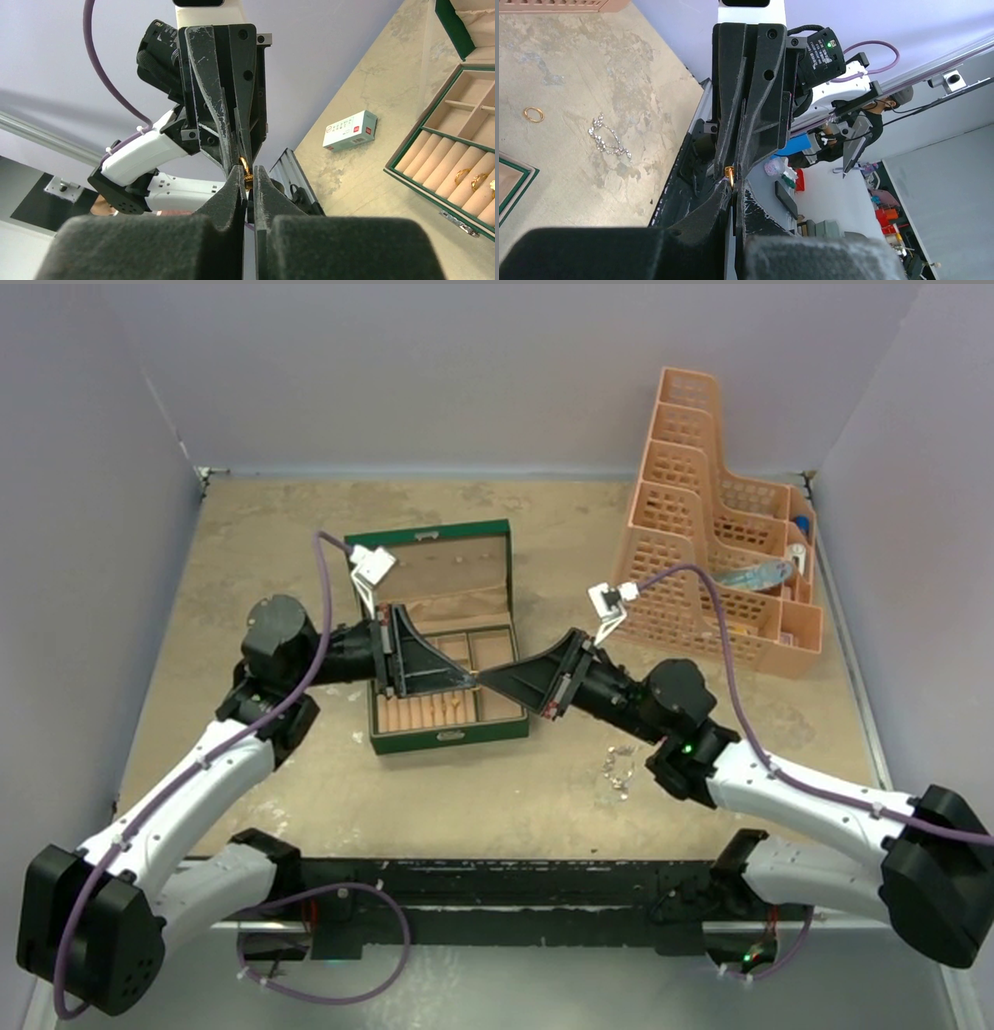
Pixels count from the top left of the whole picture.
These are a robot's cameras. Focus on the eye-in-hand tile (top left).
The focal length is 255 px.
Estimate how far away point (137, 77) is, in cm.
64.9
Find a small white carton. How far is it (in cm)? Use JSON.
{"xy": [348, 131], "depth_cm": 50.2}
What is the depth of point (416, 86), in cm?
44.5
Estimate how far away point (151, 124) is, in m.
0.380
